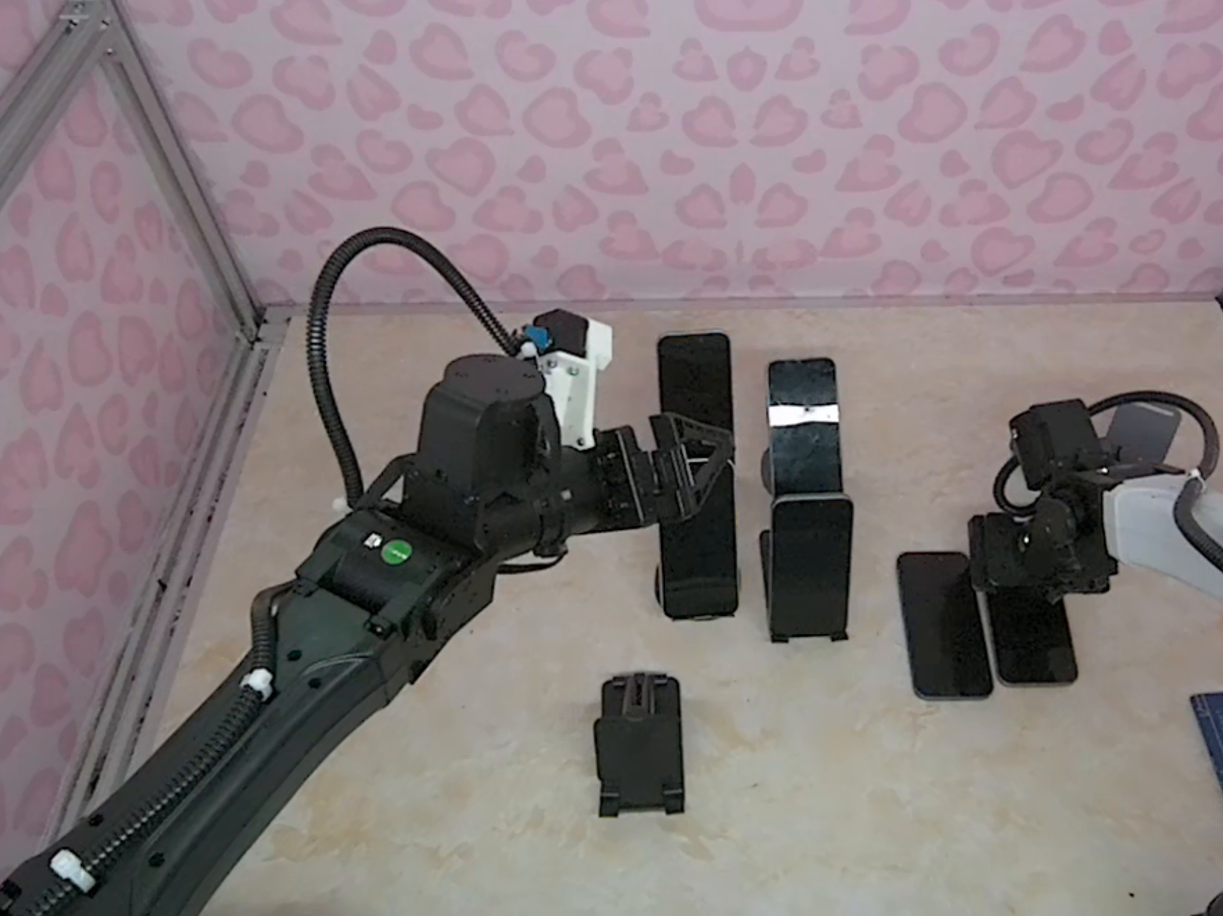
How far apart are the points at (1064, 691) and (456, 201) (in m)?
0.794
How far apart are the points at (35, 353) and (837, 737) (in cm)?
76.9
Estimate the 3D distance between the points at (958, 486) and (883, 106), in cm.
39.9
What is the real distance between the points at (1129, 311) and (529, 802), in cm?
87.5
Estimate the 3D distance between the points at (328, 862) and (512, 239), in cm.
66.0
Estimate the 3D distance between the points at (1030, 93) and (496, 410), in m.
0.747
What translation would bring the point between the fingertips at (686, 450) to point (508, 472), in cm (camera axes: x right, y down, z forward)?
-9.9, 0.4, -16.7
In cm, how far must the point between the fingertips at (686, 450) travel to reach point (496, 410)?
21.7
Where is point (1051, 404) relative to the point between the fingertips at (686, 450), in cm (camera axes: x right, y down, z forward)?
29.1, -3.2, 8.2
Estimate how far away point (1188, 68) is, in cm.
103.9
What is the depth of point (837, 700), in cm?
92.7
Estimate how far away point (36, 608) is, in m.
0.892
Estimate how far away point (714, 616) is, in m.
0.946
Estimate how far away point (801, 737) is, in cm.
90.7
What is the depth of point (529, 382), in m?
0.579
